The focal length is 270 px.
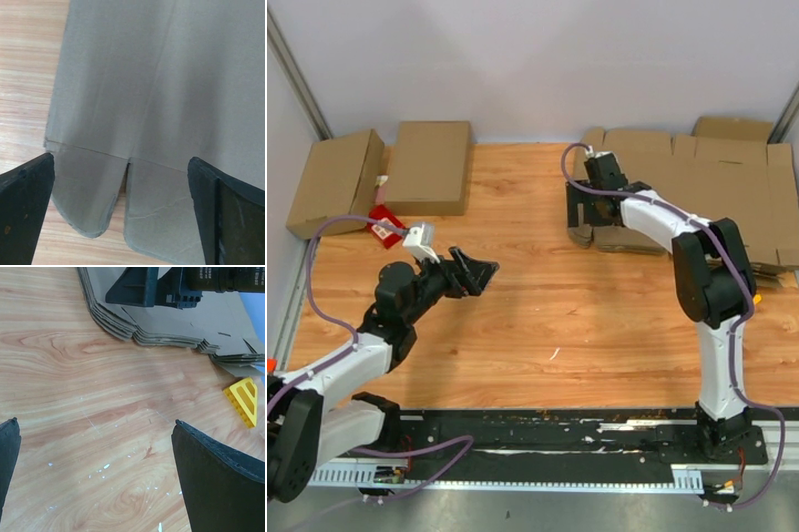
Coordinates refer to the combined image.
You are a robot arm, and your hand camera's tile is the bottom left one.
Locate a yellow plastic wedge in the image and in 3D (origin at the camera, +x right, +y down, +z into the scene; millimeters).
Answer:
[244,401], at (228, 3, 595)

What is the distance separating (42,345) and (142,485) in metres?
0.205

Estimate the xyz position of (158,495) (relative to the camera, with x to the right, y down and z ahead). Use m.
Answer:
(0.031, 0.119, 0.349)

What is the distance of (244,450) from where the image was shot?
1.781ft

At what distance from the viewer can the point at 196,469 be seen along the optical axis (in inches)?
4.66

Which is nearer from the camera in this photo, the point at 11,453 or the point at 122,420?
the point at 11,453

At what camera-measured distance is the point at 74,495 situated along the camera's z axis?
0.884 feet

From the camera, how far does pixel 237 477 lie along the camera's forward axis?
87 millimetres

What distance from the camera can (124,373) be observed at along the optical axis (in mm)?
388

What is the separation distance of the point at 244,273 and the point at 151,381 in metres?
0.188

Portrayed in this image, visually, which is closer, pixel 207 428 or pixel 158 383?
pixel 158 383

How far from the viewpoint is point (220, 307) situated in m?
0.706

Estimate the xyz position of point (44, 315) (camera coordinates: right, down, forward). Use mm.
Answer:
(-110, -105, 326)

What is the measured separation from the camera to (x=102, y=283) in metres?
0.403

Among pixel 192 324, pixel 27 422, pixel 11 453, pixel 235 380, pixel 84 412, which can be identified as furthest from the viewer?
pixel 235 380

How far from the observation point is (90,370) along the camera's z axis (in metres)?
0.346

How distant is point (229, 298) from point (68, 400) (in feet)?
2.042

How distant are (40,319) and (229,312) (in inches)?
22.28
